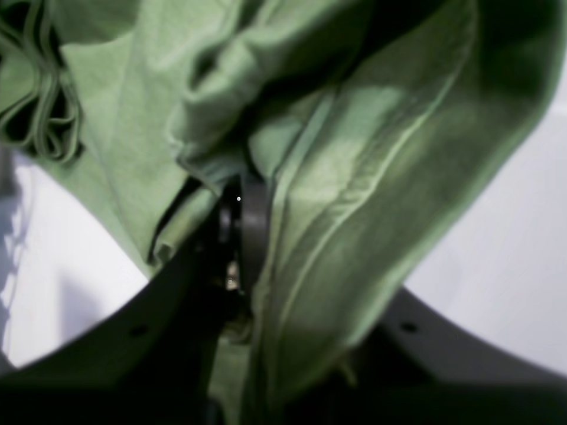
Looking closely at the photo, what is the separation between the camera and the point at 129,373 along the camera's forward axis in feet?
0.16

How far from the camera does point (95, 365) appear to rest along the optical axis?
0.05 m

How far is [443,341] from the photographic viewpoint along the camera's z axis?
0.185 feet

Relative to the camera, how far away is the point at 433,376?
0.159ft
